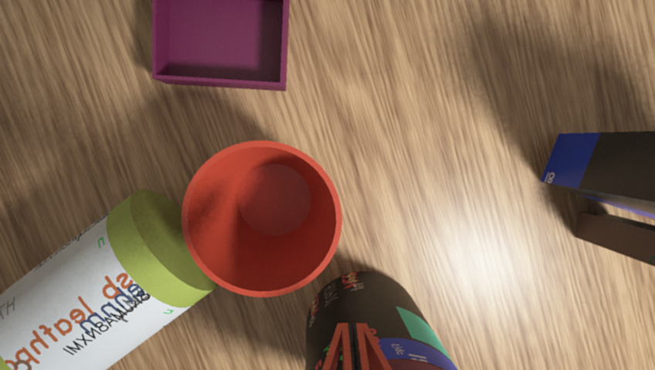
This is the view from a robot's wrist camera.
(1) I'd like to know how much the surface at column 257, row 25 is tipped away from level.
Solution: 0°.
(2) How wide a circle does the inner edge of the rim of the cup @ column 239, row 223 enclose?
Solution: 2.7 inches.
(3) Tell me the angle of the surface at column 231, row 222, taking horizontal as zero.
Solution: 76°.
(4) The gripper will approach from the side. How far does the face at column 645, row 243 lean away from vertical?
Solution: 0°.
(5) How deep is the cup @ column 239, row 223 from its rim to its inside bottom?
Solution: 2.5 inches.
